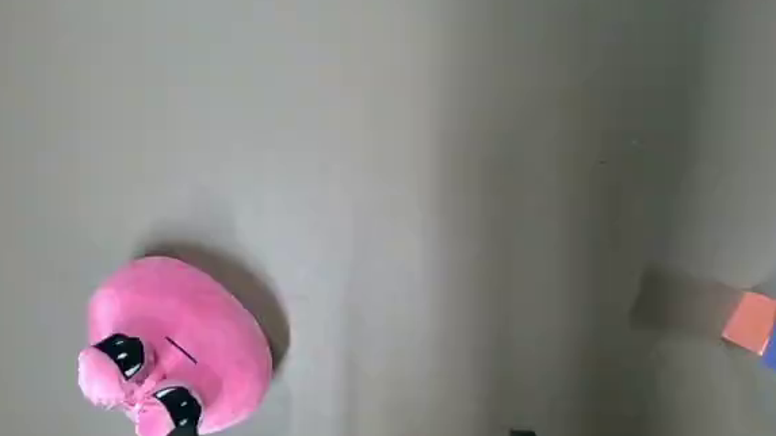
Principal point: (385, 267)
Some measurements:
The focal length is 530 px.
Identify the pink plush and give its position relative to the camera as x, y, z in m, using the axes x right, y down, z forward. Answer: [-0.175, 0.067, 0.483]
